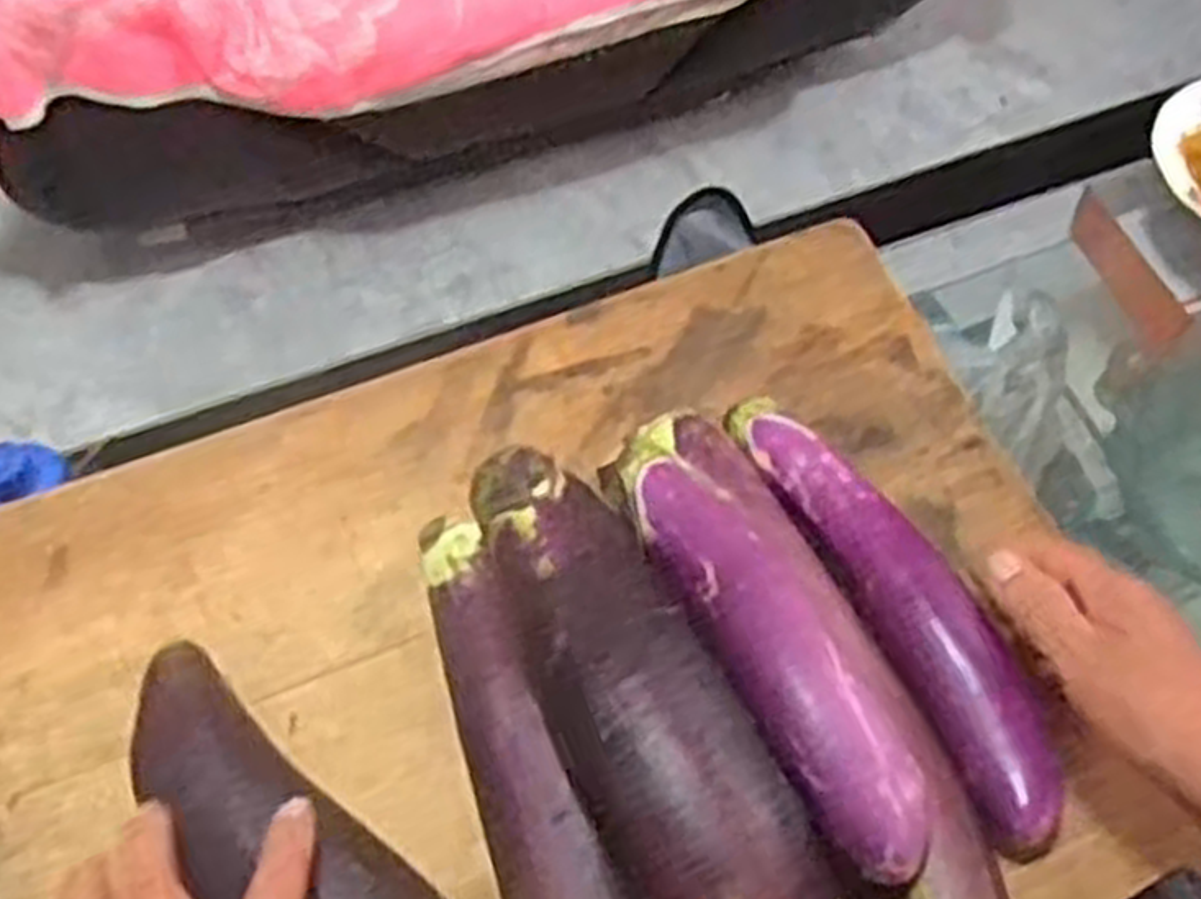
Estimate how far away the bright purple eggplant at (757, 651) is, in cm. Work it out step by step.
Edge pixels: (650, 423), (923, 865)
Real span: about 20.4 cm
Apparent span = sqrt((923 - 650)^2 + (865 - 423)^2) = 520 px
Focal length: about 1280 px
Depth = focal length * real span / apparent span = 1280 * 20.4 / 520 = 50.2 cm
